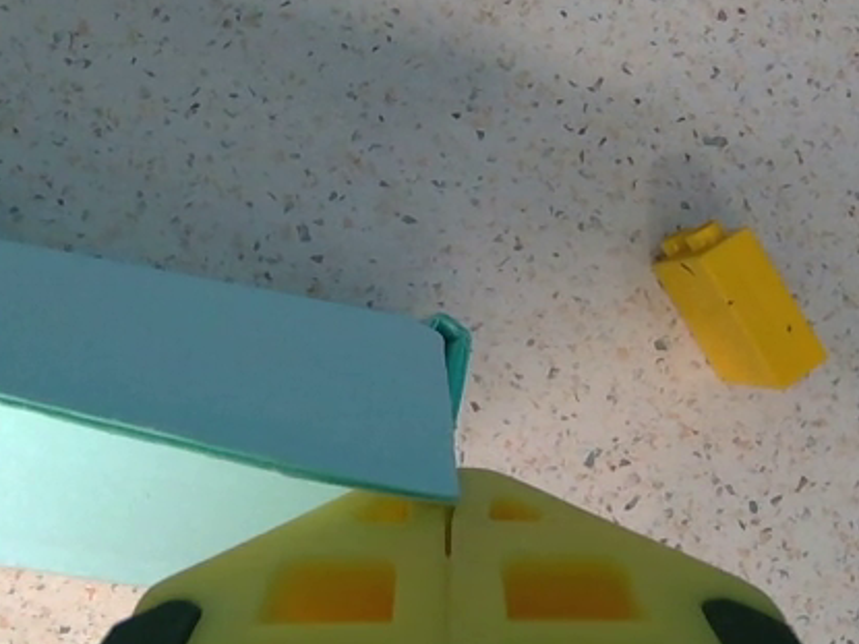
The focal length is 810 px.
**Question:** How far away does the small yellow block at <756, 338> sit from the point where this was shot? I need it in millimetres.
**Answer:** around 196 mm

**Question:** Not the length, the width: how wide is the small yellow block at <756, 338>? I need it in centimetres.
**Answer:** around 4.4 cm

